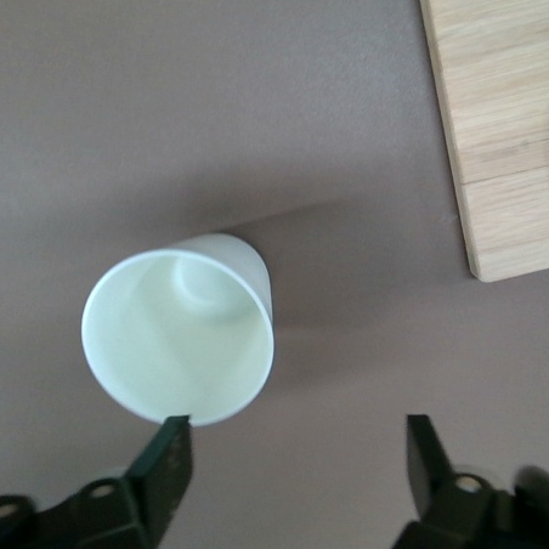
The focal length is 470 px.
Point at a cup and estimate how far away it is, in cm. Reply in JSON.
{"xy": [176, 321], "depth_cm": 25.3}
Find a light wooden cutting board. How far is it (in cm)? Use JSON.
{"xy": [501, 23], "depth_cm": 22.4}
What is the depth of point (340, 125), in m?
0.245
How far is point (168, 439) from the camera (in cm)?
13.6
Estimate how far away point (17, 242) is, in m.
0.257
